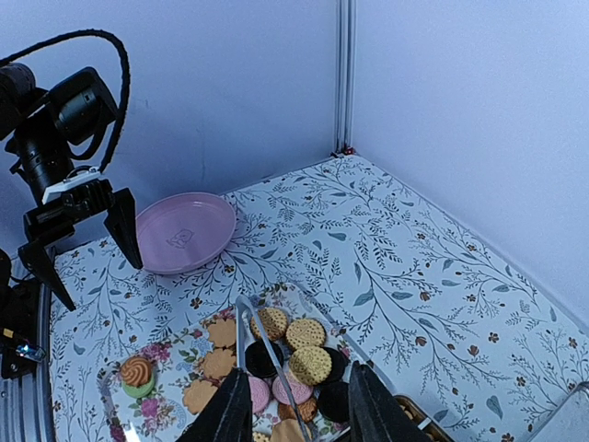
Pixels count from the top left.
The gripper lines up with the flowered tray at pixel column 158, row 416 by moving to the left.
Compared with the tan flower-shaped cookie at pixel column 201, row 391, the jaws are further to the right in the image.
best vertical move in the frame to get closer to the flowered tray at pixel column 158, row 416: down
